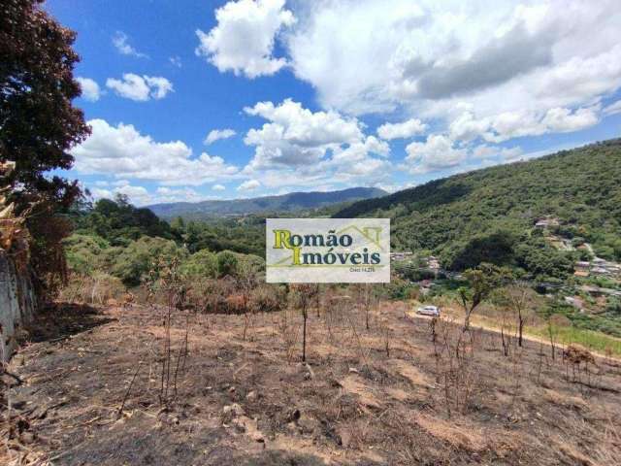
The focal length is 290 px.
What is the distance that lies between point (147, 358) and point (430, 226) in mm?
54189

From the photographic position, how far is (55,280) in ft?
18.5

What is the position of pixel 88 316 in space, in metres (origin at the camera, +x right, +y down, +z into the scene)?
(-3.99, 1.49, 5.16)

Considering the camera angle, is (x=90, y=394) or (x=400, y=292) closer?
(x=90, y=394)

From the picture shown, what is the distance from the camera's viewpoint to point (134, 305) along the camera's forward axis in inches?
275

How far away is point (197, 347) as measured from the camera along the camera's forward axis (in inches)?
164

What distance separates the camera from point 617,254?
3209cm

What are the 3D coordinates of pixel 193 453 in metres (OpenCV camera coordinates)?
(-0.78, 1.48, 1.92)

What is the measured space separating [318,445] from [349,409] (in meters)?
0.74

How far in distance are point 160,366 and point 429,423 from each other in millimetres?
2971

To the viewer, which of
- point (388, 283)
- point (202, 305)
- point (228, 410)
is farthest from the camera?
point (388, 283)

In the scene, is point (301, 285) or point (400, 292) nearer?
point (301, 285)

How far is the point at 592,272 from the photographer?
100ft

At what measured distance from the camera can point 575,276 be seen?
98.9 feet

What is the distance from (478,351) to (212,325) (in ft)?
18.5

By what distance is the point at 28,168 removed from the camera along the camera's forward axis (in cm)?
423

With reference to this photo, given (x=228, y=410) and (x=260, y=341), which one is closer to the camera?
(x=228, y=410)

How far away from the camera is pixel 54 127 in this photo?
14.2ft

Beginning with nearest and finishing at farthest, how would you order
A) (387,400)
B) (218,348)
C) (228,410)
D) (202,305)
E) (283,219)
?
(228,410) < (387,400) < (218,348) < (202,305) < (283,219)

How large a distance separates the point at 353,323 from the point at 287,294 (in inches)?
133

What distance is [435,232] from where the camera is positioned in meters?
50.1

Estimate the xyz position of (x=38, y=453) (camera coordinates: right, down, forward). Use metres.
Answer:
(-1.68, 1.37, 1.78)

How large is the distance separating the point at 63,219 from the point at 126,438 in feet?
14.5
